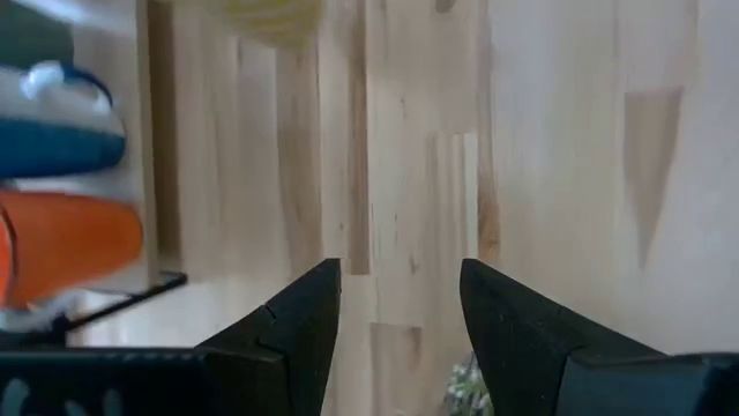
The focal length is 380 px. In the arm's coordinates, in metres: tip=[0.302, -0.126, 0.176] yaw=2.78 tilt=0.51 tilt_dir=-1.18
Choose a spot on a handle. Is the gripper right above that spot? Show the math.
Handle: pixel (50, 74)
Going straight down, the gripper lands at: (474, 240)
Gap right in the image ≈ -0.275 m
Gap up in the image ≈ 0.118 m
Image right, in the arm's axes = (cos(yaw), sin(yaw)) = (cos(2.78), sin(2.78)) = (-0.935, 0.354)
Image up, in the arm's axes = (-sin(yaw), cos(yaw)) = (-0.354, -0.935)
Move = gap right × image right + gap up × image up = -0.275 × (-0.935, 0.354) + 0.118 × (-0.354, -0.935) = (0.215, -0.208) m
New position = tip + move = (0.302, -0.126) + (0.215, -0.208) = (0.517, -0.334) m
Length of the move = √(0.215² + (-0.208)²) = 0.299 m
Lined up (within 0.02 m)? 0.299 ≥ 0.02, so no
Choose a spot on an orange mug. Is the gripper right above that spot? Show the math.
Orange mug: pixel (71, 235)
Going straight down, the gripper lands at: (474, 240)
Gap right in the image ≈ -0.283 m
Gap up in the image ≈ 0.004 m
Image right, in the arm's axes = (cos(yaw), sin(yaw)) = (cos(2.78), sin(2.78)) = (-0.935, 0.354)
Image up, in the arm's axes = (-sin(yaw), cos(yaw)) = (-0.354, -0.935)
Move = gap right × image right + gap up × image up = -0.283 × (-0.935, 0.354) + 0.004 × (-0.354, -0.935) = (0.263, -0.104) m
New position = tip + move = (0.302, -0.126) + (0.263, -0.104) = (0.565, -0.230) m
Length of the move = √(0.263² + (-0.104)²) = 0.283 m
Lined up (within 0.02 m)? 0.283 ≥ 0.02, so no
